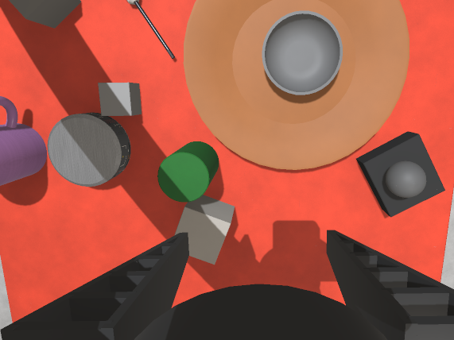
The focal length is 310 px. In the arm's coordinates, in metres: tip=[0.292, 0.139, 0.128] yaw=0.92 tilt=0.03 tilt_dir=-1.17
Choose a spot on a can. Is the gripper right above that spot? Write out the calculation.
Can: pixel (88, 149)
Going straight down, the gripper lands at: (258, 158)
Error right in the picture: about -0.192 m
Error up in the picture: about 0.016 m
Picture right, in the arm's axes = (cos(yaw), sin(yaw)) = (cos(0.92), sin(0.92)) = (0.606, 0.796)
Picture up, in the arm's axes = (-sin(yaw), cos(yaw)) = (-0.796, 0.606)
Move = error right * picture right + error up * picture up = -0.192 * (0.606, 0.796) + 0.016 * (-0.796, 0.606) = (-0.129, -0.143) m
Goal = tip + move = (0.292, 0.139) + (-0.129, -0.143) = (0.163, -0.004) m
Distance to move = sqrt((-0.129)^2 + (-0.143)^2) = 0.193 m
Lined up (within 0.02 m)? 0.193 >= 0.02, so no
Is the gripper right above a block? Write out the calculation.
Block: pixel (205, 226)
Going straight down, the gripper lands at: (258, 158)
Error right in the picture: about -0.060 m
Error up in the picture: about -0.070 m
Picture right, in the arm's axes = (cos(yaw), sin(yaw)) = (cos(0.92), sin(0.92)) = (0.606, 0.796)
Picture up, in the arm's axes = (-sin(yaw), cos(yaw)) = (-0.796, 0.606)
Move = error right * picture right + error up * picture up = -0.060 * (0.606, 0.796) + (-0.070) * (-0.796, 0.606) = (0.019, -0.090) m
Goal = tip + move = (0.292, 0.139) + (0.019, -0.090) = (0.311, 0.049) m
Distance to move = sqrt(0.019^2 + (-0.090)^2) = 0.092 m
Lined up (within 0.02 m)? 0.092 >= 0.02, so no
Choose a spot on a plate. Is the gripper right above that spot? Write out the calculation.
Plate: pixel (275, 113)
Going straight down, the gripper lands at: (258, 158)
Error right in the picture: about 0.021 m
Error up in the picture: about 0.051 m
Picture right, in the arm's axes = (cos(yaw), sin(yaw)) = (cos(0.92), sin(0.92)) = (0.606, 0.796)
Picture up, in the arm's axes = (-sin(yaw), cos(yaw)) = (-0.796, 0.606)
Move = error right * picture right + error up * picture up = 0.021 * (0.606, 0.796) + 0.051 * (-0.796, 0.606) = (-0.028, 0.048) m
Goal = tip + move = (0.292, 0.139) + (-0.028, 0.048) = (0.264, 0.187) m
Distance to move = sqrt((-0.028)^2 + 0.048^2) = 0.056 m
Lined up (within 0.02 m)? 0.056 >= 0.02, so no
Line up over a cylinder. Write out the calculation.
Cylinder: pixel (188, 172)
Going straight down, the gripper lands at: (258, 158)
Error right in the picture: about -0.070 m
Error up in the picture: about -0.002 m
Picture right, in the arm's axes = (cos(yaw), sin(yaw)) = (cos(0.92), sin(0.92)) = (0.606, 0.796)
Picture up, in the arm's axes = (-sin(yaw), cos(yaw)) = (-0.796, 0.606)
Move = error right * picture right + error up * picture up = -0.070 * (0.606, 0.796) + (-0.002) * (-0.796, 0.606) = (-0.041, -0.057) m
Goal = tip + move = (0.292, 0.139) + (-0.041, -0.057) = (0.251, 0.082) m
Distance to move = sqrt((-0.041)^2 + (-0.057)^2) = 0.070 m
Lined up to begin with (within 0.02 m)? 0.070 >= 0.02, so no
